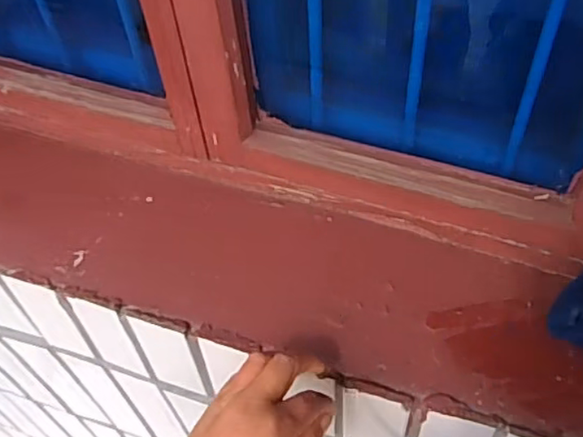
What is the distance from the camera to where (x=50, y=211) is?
2.104 ft

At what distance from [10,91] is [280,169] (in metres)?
0.30

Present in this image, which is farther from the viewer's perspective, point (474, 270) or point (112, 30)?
point (112, 30)

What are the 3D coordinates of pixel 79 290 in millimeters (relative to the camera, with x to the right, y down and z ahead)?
(-188, 64, 576)

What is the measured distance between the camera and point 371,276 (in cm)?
56.1

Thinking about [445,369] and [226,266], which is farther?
[226,266]

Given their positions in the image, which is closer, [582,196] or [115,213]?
[582,196]

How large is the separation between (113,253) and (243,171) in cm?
14.6

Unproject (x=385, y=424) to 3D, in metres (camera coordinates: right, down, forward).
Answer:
(0.089, 0.195, 0.566)

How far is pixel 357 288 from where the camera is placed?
0.55 meters

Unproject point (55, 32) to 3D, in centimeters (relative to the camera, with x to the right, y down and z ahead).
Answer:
(-23.8, -19.1, 65.3)

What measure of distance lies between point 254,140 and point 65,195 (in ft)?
0.68

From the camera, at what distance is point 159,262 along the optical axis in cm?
60.0

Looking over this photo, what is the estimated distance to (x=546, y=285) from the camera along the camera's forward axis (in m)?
0.54

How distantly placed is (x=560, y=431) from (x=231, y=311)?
297 mm

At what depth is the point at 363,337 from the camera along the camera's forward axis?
524 millimetres

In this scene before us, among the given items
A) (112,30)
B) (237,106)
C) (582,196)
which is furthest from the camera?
(112,30)

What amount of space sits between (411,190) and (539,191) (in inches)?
4.53

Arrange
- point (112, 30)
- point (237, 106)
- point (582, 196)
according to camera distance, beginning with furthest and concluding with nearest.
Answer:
point (112, 30) → point (237, 106) → point (582, 196)

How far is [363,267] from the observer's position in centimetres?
56.7

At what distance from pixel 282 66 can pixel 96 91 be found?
7.99 inches

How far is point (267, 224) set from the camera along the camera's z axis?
613mm

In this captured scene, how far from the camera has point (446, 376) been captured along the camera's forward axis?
0.50m
